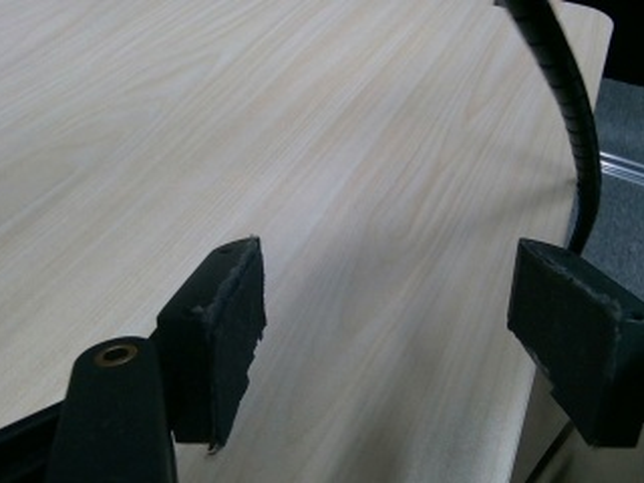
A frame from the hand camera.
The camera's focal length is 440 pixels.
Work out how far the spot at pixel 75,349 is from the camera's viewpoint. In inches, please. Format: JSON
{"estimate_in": 6.6}
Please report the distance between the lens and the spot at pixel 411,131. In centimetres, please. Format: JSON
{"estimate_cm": 24.4}
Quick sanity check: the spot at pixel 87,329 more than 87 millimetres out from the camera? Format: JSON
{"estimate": true}
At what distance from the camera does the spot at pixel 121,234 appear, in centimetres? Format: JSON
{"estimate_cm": 20.1}
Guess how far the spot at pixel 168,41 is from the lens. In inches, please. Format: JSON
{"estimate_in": 12.0}
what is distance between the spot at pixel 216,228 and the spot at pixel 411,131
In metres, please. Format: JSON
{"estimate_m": 0.120}
